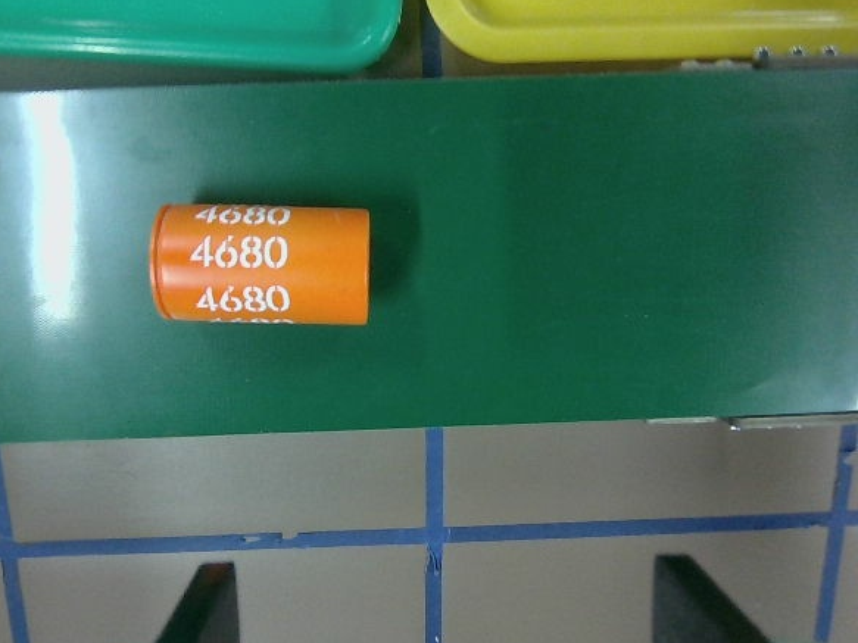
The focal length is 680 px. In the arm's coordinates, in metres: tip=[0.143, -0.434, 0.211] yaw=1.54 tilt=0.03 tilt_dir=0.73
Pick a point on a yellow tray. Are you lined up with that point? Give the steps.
Yellow tray: at (499, 16)
Spot straight below the gripper: (410, 412)
Gap right in the picture ≈ 0.049 m
Gap up in the picture ≈ 0.183 m
Picture right, in the arm's axes = (cos(yaw), sin(yaw)) = (cos(1.54), sin(1.54)) = (0.031, 1.000)
Picture up, in the arm's axes = (-sin(yaw), cos(yaw)) = (-1.000, 0.031)
Move = gap right × picture right + gap up × picture up = 0.049 × (0.031, 1.000) + 0.183 × (-1.000, 0.031) = (-0.181, 0.055) m
Target = tip + move = (0.143, -0.434) + (-0.181, 0.055) = (-0.038, -0.379) m
Length of the move = √((-0.181)² + 0.055²) = 0.189 m
Lined up (within 0.02 m)? 0.189 ≥ 0.02, so no
